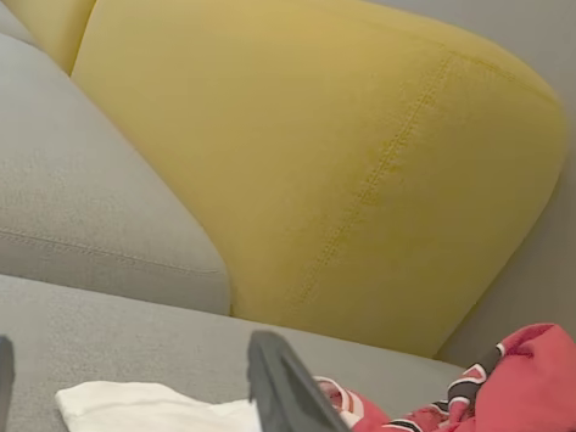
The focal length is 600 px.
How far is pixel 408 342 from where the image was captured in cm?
85.1

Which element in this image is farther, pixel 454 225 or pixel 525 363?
pixel 454 225

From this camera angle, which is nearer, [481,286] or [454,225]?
[454,225]

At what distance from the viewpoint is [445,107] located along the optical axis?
27.82 inches

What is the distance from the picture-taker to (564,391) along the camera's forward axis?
1.161 ft

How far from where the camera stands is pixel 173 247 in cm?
68.9

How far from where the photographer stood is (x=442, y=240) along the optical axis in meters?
0.775

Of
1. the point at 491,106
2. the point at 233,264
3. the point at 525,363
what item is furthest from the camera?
the point at 233,264

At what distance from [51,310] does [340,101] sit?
472 millimetres

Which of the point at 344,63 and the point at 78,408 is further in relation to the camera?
the point at 344,63

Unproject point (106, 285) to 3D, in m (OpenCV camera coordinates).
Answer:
(-0.188, 0.071, 0.607)

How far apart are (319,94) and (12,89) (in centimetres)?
48.3

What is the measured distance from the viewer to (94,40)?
4.767 feet

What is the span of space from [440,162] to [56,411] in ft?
1.786

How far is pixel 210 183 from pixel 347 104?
249 millimetres

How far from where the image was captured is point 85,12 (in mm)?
1571

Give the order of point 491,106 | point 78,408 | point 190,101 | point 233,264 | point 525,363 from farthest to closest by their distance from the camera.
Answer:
point 190,101 → point 233,264 → point 491,106 → point 525,363 → point 78,408

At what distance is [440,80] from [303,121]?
0.158m

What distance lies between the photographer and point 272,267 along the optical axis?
0.762m

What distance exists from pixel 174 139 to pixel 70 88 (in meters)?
0.337

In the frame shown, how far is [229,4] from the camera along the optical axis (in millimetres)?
1025

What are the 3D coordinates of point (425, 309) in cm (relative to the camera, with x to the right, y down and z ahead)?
(17.2, 12.3, 82.8)

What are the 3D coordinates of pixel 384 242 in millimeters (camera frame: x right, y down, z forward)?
(105, 33, 734)
